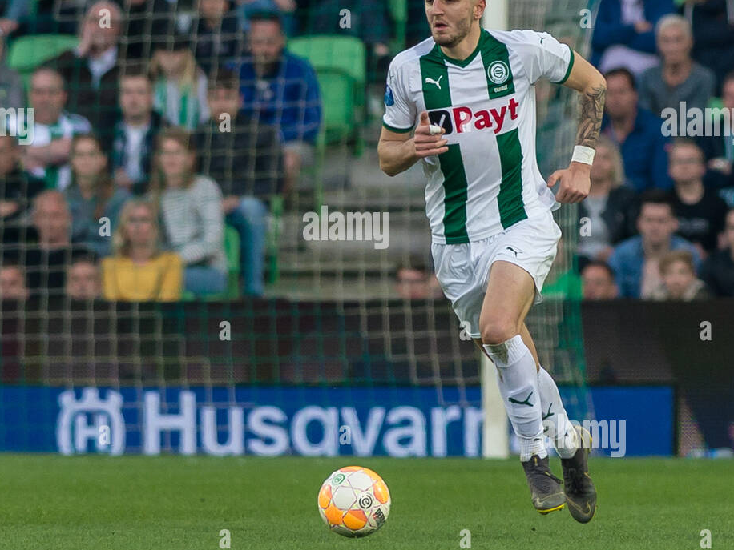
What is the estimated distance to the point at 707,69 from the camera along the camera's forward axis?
12.2 m

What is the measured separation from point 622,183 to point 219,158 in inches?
110

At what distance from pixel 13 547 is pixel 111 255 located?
5557 mm

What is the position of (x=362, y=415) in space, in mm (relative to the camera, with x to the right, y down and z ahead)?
(-28, 879, 10428)

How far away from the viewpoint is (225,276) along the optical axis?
11224 mm

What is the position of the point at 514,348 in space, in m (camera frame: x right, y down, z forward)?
(0.57, 0.28, 6.47)

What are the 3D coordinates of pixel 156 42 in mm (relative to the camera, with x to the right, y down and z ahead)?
(-1499, -1657, 11895)

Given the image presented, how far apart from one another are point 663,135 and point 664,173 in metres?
0.28

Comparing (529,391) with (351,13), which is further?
(351,13)

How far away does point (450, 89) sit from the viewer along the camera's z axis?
672 cm

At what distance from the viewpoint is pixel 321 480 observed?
28.7 feet

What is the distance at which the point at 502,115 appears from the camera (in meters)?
6.75

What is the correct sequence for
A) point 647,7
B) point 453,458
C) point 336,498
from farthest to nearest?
point 647,7, point 453,458, point 336,498

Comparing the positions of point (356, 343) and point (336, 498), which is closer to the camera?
point (336, 498)

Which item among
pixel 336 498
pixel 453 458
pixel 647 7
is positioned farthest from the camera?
pixel 647 7

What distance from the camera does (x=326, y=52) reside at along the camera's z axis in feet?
39.9

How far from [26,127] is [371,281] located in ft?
8.96

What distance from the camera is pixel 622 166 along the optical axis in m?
11.9

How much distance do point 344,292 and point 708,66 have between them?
3280 millimetres

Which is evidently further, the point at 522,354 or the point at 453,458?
the point at 453,458

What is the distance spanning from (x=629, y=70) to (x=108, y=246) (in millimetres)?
4000

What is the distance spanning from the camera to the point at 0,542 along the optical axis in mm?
5982

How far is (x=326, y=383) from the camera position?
10361mm
